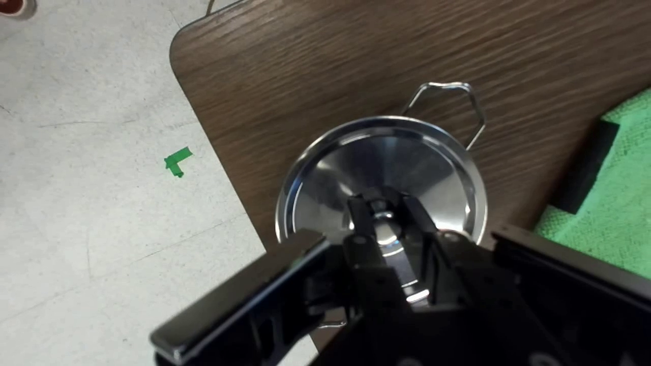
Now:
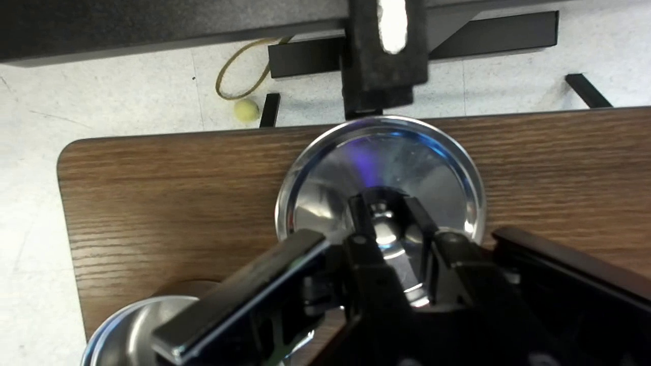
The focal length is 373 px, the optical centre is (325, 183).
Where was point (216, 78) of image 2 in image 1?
hidden
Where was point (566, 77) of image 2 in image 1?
out of view
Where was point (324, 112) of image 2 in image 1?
hidden
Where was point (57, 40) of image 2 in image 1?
out of view
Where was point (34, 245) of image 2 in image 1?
[98, 250]
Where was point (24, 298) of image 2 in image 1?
[109, 298]
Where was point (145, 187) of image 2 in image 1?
[261, 64]
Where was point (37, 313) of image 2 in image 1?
[127, 308]
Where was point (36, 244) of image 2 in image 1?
[99, 249]
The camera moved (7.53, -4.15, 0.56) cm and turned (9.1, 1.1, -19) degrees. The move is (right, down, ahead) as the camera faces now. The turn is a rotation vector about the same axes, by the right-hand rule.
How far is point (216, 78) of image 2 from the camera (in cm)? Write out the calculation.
Match in image 1: hidden, so can't triangulate
Depth by eye ≈ 89.8 cm
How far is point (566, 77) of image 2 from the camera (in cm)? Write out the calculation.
Match in image 1: out of view, so can't triangulate
Depth by eye ≈ 76.5 cm
